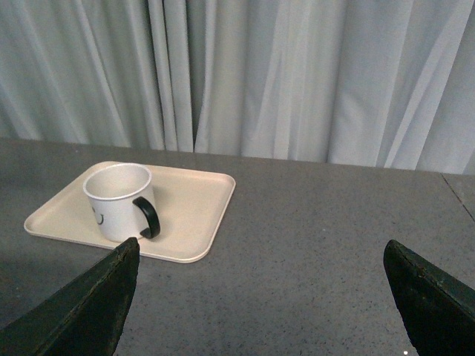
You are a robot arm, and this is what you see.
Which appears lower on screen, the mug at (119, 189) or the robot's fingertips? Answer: The robot's fingertips
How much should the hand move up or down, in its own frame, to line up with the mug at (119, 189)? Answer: Down 184 mm
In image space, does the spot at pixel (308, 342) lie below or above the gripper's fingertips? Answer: Below
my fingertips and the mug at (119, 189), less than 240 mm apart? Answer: No
